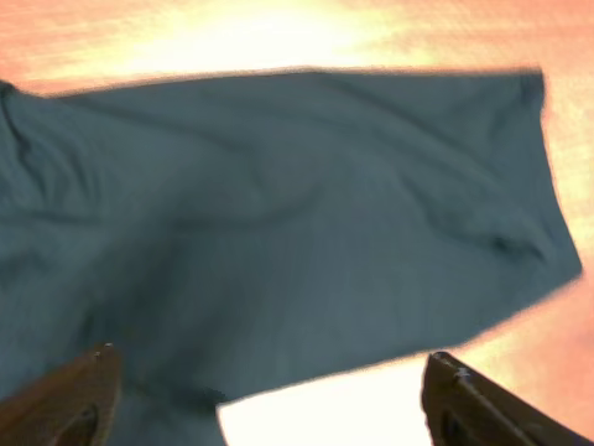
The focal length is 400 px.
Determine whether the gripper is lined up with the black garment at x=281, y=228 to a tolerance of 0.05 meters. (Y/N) N
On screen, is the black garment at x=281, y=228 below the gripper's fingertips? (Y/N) N
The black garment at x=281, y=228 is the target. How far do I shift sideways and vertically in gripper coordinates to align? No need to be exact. 1 centimeter right, then 10 centimeters down
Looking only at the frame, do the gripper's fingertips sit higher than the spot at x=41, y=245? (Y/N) N
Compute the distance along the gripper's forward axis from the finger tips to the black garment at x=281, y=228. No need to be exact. ~27 centimeters
